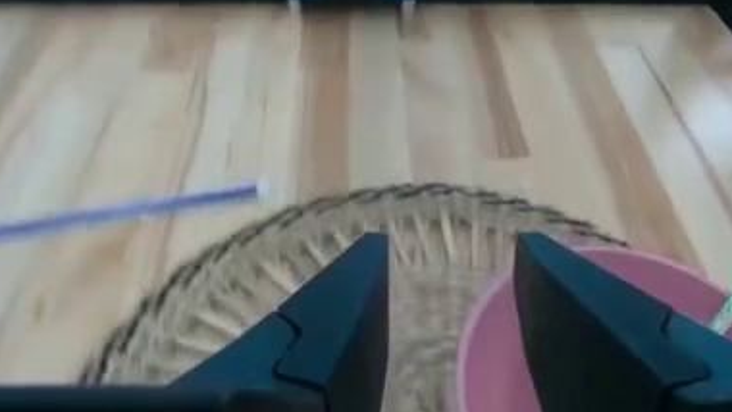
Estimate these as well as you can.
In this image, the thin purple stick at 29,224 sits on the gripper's left.
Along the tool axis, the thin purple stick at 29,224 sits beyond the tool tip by 26.9 centimeters.
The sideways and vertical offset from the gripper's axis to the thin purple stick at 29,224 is 25.3 centimeters left and 12.5 centimeters down.
